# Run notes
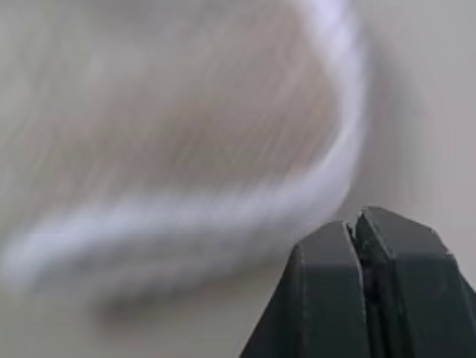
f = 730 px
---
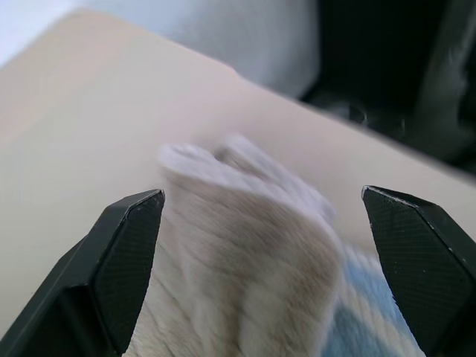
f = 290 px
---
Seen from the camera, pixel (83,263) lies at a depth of 6.1 centimeters.
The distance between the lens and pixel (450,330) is 6.3 centimeters.
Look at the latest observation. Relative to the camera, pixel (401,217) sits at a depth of 8.2 centimeters.
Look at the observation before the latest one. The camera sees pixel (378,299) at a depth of 7.3 centimeters.
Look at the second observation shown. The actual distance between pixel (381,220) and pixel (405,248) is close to 1.5 centimeters.
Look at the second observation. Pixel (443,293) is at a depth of 6.6 centimeters.
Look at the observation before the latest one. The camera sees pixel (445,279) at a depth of 7.1 centimeters.
